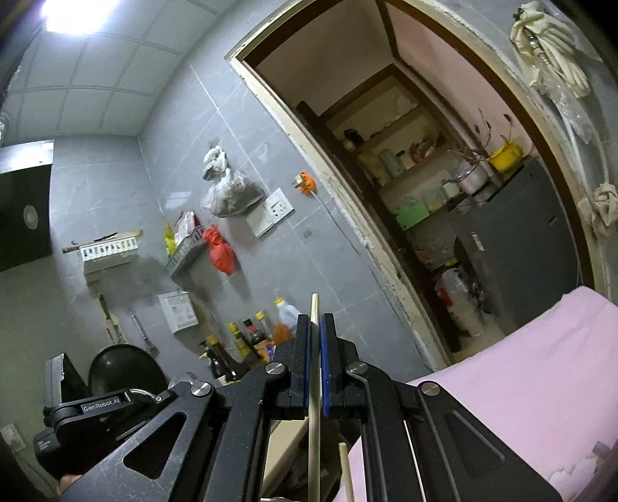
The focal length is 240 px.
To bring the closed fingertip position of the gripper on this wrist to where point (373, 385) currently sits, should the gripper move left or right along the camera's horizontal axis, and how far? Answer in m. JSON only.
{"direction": "right", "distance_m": 0.019}

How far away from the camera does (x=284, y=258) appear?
0.781m

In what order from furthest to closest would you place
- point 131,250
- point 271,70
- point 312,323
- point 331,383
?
point 271,70
point 131,250
point 312,323
point 331,383

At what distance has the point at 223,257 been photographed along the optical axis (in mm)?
808

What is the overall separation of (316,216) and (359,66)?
1803mm

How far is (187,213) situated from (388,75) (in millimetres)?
1871

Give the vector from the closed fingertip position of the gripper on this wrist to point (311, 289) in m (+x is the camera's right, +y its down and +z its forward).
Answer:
(0.001, 0.057, 0.634)

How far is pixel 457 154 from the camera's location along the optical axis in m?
1.493

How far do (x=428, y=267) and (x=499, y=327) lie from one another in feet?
2.328

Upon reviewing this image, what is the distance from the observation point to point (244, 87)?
703mm

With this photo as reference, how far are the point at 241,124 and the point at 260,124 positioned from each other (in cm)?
9.1

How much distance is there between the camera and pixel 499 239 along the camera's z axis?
0.768 metres

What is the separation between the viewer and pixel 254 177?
0.760m

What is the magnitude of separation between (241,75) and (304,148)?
0.461 meters

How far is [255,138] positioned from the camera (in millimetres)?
729

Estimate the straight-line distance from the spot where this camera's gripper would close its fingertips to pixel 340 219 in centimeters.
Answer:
57.9

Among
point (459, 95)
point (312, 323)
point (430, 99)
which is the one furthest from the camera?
point (430, 99)

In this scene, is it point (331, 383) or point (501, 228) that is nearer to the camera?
point (331, 383)

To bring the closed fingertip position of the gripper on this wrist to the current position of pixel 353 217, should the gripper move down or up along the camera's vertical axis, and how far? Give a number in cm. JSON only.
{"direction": "up", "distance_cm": 16.2}

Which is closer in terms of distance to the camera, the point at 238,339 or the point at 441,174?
the point at 238,339

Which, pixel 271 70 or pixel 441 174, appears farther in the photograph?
pixel 441 174

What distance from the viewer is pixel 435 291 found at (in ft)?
4.586

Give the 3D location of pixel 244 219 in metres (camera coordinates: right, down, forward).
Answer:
(-0.236, -0.146, 0.815)

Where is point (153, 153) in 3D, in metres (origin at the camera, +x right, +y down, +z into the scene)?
(-0.871, -0.593, 1.005)

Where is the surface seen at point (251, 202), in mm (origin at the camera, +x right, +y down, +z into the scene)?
(-195, -190, 749)

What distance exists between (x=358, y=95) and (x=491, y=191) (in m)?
1.410

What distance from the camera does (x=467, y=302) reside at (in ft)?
4.354
